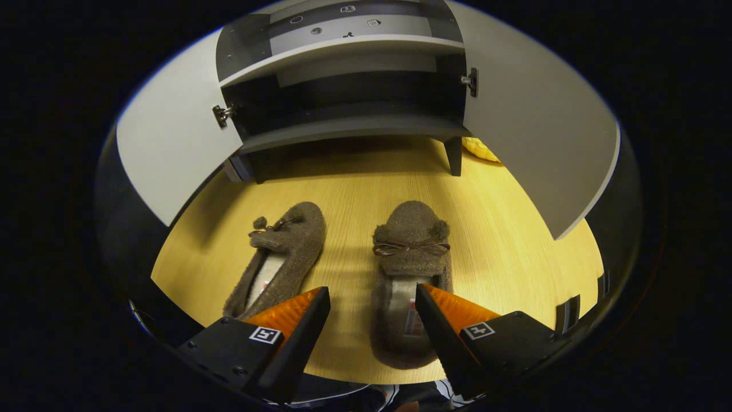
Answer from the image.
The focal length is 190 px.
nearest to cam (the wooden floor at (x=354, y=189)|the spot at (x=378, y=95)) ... the wooden floor at (x=354, y=189)
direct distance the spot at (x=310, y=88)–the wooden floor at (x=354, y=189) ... 426mm
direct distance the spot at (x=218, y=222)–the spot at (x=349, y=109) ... 445mm
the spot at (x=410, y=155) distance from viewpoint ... 418mm
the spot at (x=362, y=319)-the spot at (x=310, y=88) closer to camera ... the spot at (x=362, y=319)
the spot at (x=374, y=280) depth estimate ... 221mm
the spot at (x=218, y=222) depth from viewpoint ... 316mm
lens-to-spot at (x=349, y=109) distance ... 396mm
